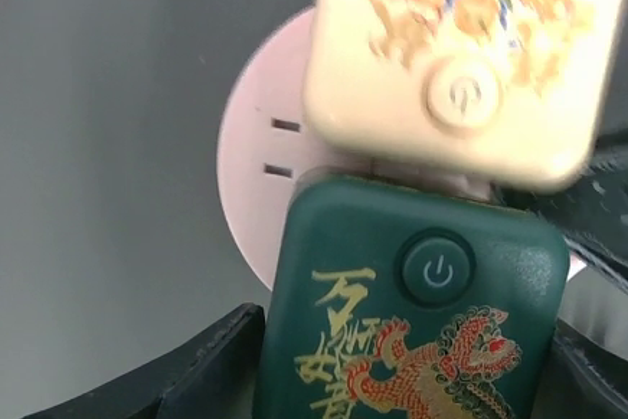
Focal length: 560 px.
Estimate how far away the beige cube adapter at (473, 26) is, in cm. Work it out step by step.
Actual span: about 5.7 cm
Opposite edges: (317, 1), (612, 49)
Span in pixels = sqrt((612 - 317)^2 + (49 - 1)^2) = 299 px
Distance = focal length * actual span / span in pixels = 560 * 5.7 / 299 = 10.7 cm
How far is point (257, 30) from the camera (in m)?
0.180
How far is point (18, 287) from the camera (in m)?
0.182
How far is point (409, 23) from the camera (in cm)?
10.3
